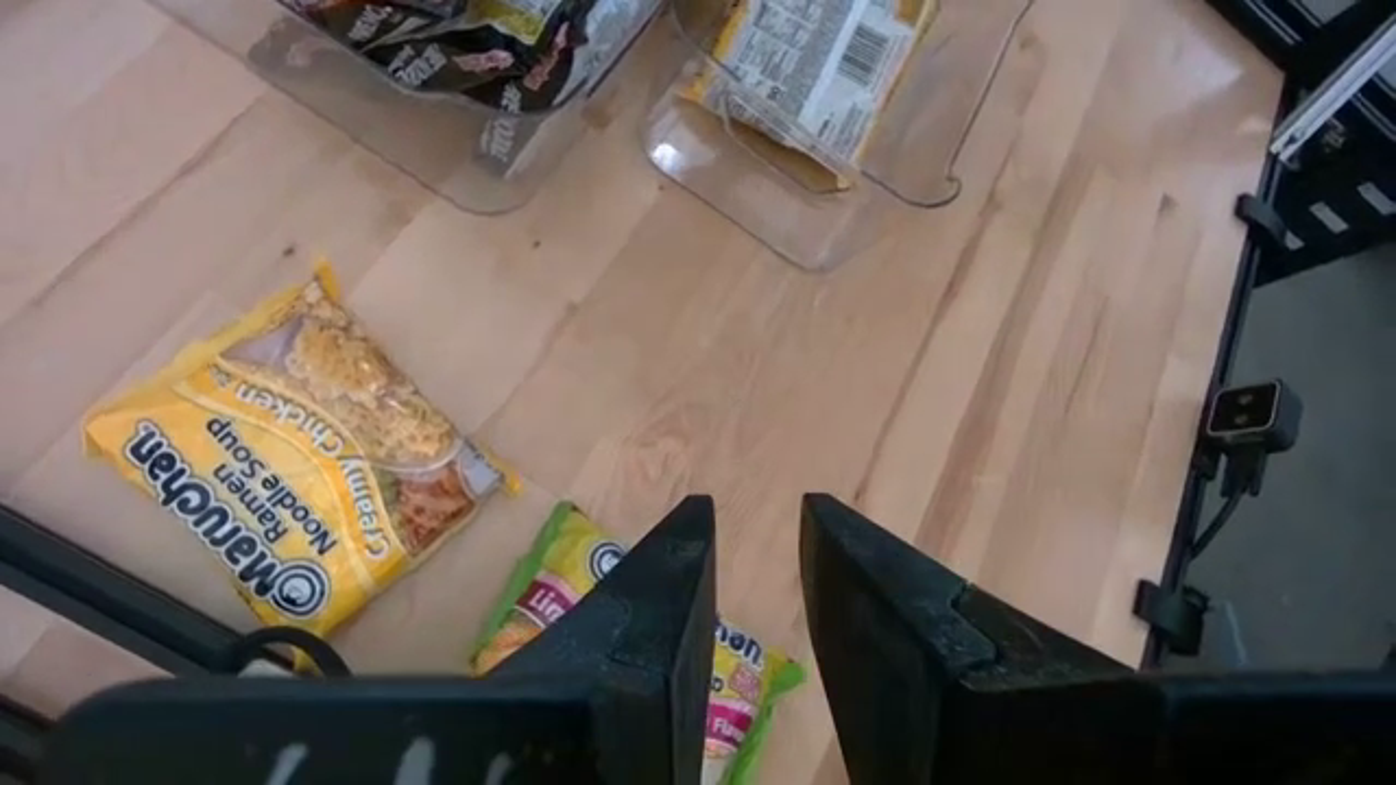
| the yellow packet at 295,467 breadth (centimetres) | 12.9 |
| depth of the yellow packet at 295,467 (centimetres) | 28.5 |
